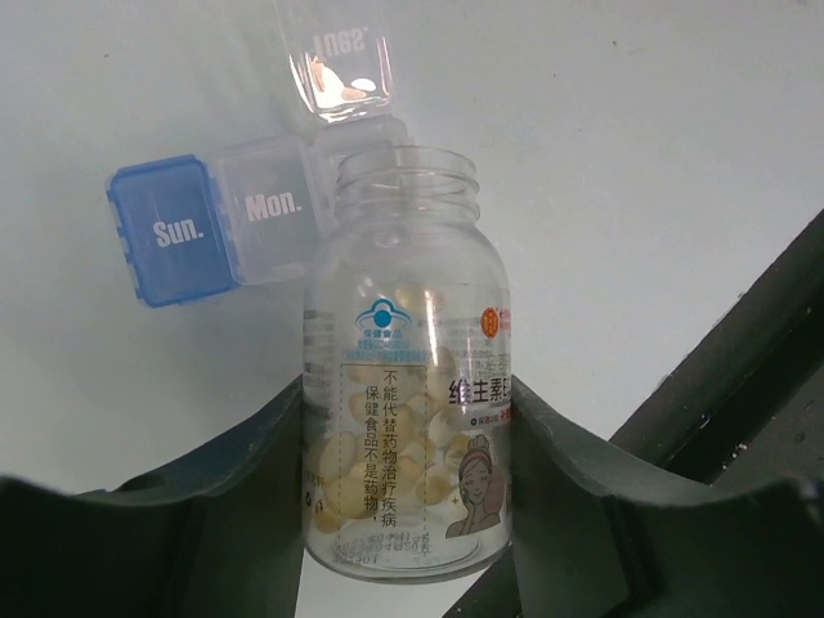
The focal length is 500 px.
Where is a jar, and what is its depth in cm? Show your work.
Location: (407, 483)
Edge pixels: (406, 146), (406, 580)
Span in pixels = 580 - 146 = 434 px
Real span ≈ 9.3 cm
Depth = focal length × real span / span in pixels = 500 × 9.3 / 434 = 10.7 cm
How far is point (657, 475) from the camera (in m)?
0.078
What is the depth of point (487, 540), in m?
0.106
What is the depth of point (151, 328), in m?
0.161
